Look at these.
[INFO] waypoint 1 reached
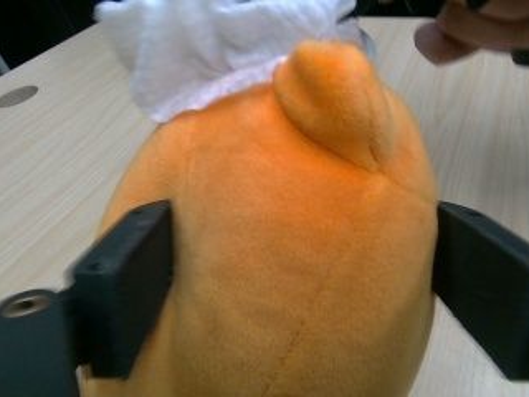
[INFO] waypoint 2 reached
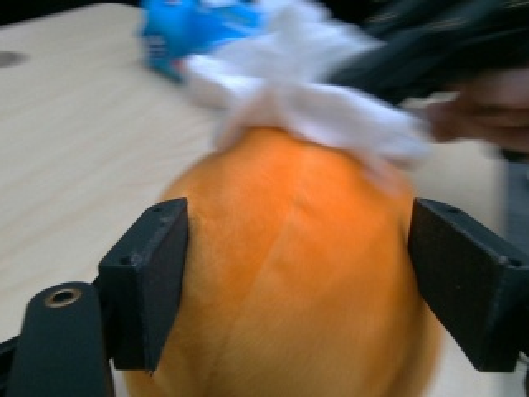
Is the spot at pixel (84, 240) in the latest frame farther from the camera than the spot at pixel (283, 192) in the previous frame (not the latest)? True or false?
True

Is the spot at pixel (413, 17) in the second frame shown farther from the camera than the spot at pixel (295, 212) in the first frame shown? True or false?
True

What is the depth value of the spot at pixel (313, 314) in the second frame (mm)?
About 97mm

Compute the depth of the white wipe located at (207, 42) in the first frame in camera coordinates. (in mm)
About 107mm

